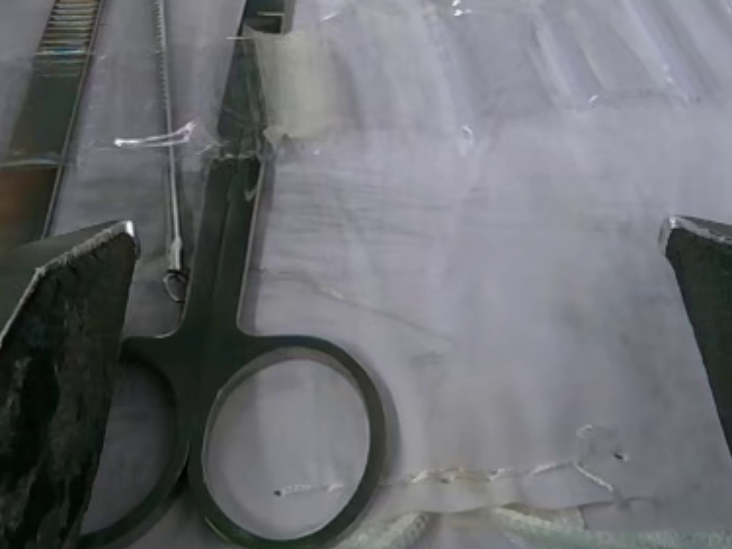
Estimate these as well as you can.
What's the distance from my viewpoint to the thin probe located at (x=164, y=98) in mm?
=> The distance between the camera and the thin probe located at (x=164, y=98) comes out to 126 mm.
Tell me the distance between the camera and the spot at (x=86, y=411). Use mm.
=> In camera coordinates, the spot at (x=86, y=411) has a depth of 78 mm.
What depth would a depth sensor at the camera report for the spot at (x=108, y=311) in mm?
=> The depth of the spot at (x=108, y=311) is 87 mm.
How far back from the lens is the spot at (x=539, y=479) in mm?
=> In this image, the depth of the spot at (x=539, y=479) is roughly 89 mm.
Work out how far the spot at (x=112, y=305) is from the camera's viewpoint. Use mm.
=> Measured from the camera, the spot at (x=112, y=305) is 88 mm away.
